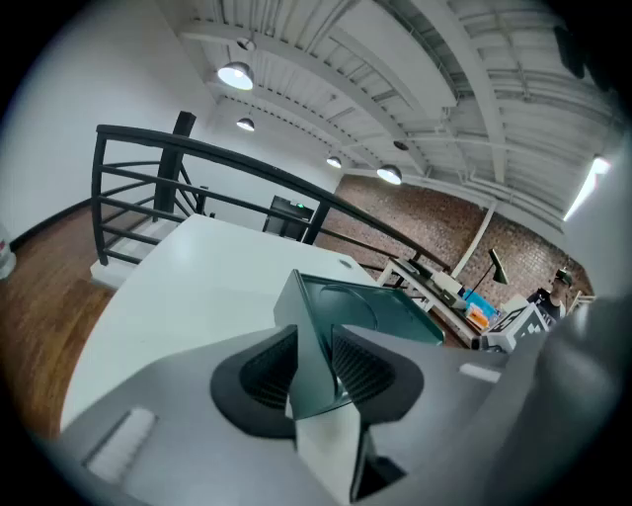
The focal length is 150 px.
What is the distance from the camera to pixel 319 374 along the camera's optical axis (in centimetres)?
10.0

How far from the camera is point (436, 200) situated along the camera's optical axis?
2667 millimetres

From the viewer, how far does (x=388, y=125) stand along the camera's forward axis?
2154mm

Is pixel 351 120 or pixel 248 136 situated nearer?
pixel 351 120

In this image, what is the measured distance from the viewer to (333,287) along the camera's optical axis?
0.200 metres

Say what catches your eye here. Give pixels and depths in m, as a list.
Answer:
- box (384, 312): 0.200 m

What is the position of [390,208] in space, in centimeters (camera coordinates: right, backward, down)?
(191.3, -358.5, -116.8)

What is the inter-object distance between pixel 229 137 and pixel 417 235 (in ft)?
18.975

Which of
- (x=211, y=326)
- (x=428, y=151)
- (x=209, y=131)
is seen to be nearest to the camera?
(x=211, y=326)

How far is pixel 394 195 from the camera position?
356.5 cm

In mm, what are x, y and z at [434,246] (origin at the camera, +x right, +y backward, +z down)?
(2362, -2542, -122)

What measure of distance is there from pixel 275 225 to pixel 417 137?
4.158 m

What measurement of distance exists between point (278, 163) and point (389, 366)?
5.407 meters

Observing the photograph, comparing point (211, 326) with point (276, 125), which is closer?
point (211, 326)

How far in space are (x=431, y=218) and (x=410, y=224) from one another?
1.576 ft

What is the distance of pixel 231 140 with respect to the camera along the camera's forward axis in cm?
353.4

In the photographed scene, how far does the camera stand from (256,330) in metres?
0.170

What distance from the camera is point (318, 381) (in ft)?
0.287
